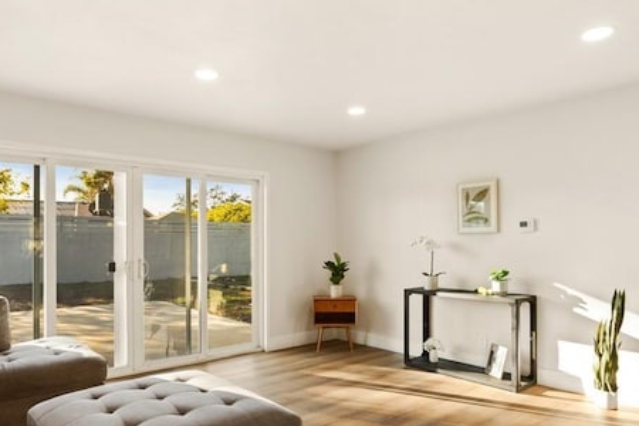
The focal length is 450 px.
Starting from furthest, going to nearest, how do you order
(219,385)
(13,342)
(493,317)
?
1. (493,317)
2. (13,342)
3. (219,385)

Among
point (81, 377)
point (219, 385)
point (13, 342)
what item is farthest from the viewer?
point (13, 342)

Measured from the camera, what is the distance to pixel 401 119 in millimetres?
4479

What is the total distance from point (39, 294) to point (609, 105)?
475 cm

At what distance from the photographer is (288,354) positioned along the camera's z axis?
15.7ft

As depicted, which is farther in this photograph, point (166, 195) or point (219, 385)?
point (166, 195)

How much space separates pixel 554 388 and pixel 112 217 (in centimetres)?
405

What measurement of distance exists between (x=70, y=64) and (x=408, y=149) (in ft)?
11.1

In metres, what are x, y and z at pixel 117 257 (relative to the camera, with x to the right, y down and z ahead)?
(-1.85, 0.41, 3.94)

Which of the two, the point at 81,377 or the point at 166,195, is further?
the point at 166,195

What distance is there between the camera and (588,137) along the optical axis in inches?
149

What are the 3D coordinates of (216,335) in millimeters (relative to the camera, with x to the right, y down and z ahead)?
(-1095, 1301, 4617)

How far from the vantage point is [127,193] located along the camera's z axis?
3.98 metres

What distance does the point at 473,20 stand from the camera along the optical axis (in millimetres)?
2525

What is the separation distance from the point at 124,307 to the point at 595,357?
3.85 meters

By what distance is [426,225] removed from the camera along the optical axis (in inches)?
189

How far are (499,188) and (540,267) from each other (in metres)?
0.79

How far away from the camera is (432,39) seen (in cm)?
273

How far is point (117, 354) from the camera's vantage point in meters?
3.88

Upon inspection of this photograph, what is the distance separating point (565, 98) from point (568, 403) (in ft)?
7.85

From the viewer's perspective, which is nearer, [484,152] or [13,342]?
[13,342]

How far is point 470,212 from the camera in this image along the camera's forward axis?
4.44 meters

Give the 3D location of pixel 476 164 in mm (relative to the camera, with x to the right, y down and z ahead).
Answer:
(1475, -457, 4452)
